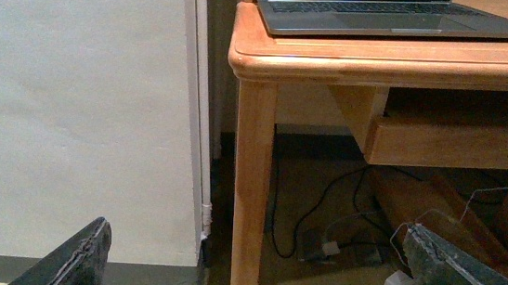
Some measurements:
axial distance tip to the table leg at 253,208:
28 cm
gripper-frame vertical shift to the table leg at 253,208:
down: 21 cm
